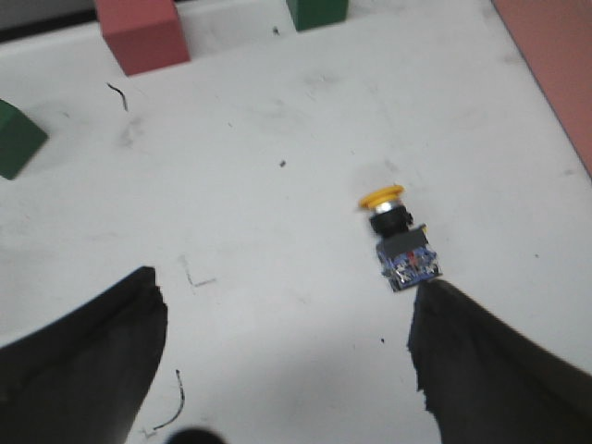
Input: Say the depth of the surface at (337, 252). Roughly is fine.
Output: Roughly 35 cm.
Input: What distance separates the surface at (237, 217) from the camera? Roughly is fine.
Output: Roughly 36 cm.
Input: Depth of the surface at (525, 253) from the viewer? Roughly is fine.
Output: Roughly 35 cm.
